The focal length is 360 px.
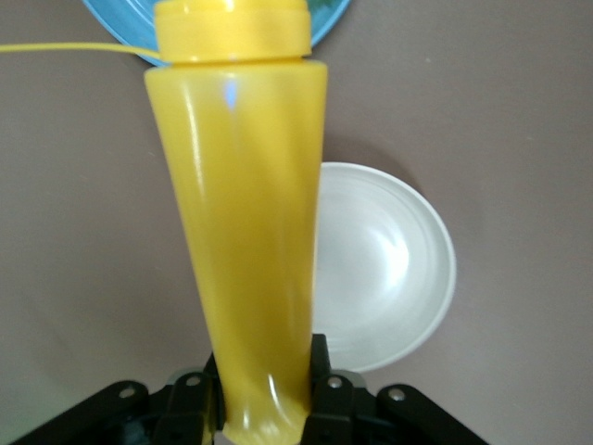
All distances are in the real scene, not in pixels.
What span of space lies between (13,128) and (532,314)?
0.481 metres

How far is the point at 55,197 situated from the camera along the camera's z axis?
0.317m

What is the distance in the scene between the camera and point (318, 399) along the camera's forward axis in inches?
4.25

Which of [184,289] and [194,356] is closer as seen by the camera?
[184,289]

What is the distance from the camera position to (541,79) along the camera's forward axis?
10.01 inches

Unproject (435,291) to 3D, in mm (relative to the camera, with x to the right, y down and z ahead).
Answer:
(117, 58, 306)

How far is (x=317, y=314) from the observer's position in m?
0.336

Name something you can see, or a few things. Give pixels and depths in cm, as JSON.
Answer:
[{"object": "blue plate", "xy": [325, 22], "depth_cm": 23.3}, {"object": "bottle", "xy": [241, 232], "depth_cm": 8.3}]

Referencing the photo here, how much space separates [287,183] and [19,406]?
521mm

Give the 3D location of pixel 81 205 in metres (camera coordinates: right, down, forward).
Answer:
(-0.195, -0.017, 0.318)

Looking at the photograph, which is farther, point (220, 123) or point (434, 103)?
point (434, 103)

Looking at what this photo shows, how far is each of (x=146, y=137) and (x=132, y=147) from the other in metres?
0.016

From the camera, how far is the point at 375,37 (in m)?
0.253

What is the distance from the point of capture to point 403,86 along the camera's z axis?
0.263 m

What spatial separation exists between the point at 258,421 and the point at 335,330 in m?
0.227

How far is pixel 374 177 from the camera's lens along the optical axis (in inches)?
10.47

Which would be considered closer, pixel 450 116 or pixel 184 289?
pixel 450 116

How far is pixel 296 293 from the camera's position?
99 mm
